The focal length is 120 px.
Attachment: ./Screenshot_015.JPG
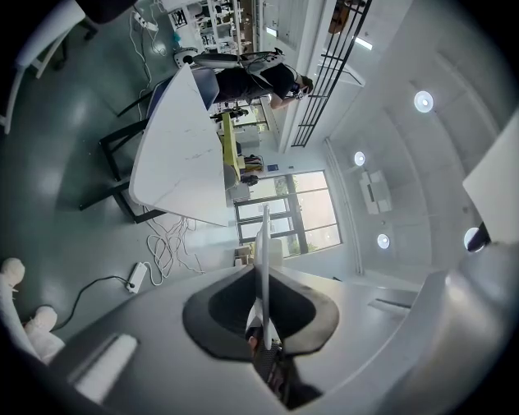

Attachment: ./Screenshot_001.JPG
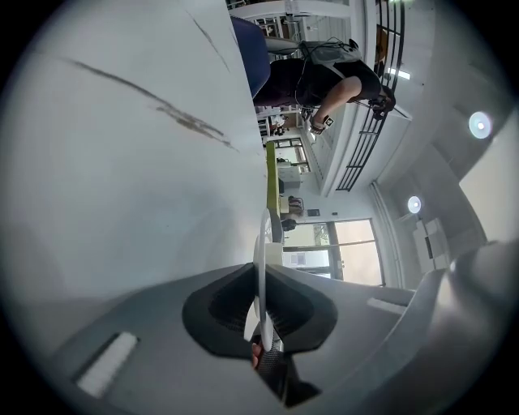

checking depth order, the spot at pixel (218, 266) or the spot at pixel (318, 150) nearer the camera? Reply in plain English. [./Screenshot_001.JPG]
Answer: Between the spot at pixel (218, 266) and the spot at pixel (318, 150), the one more in the foreground is the spot at pixel (218, 266).
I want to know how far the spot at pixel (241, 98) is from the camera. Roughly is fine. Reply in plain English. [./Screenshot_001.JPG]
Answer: The range from the camera to the spot at pixel (241, 98) is 17 centimeters.
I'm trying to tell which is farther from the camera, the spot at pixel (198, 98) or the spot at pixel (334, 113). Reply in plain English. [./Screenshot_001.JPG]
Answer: In terms of distance to the camera, between the spot at pixel (198, 98) and the spot at pixel (334, 113) the larger belongs to the spot at pixel (334, 113).
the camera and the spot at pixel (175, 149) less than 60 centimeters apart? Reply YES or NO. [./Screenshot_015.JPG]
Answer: YES
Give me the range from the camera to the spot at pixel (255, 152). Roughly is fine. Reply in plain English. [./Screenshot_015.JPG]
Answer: The spot at pixel (255, 152) is at a depth of 513 centimeters.
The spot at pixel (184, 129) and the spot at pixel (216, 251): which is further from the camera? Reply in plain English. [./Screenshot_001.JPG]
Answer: Between the spot at pixel (184, 129) and the spot at pixel (216, 251), the greater distance from the camera belongs to the spot at pixel (216, 251).
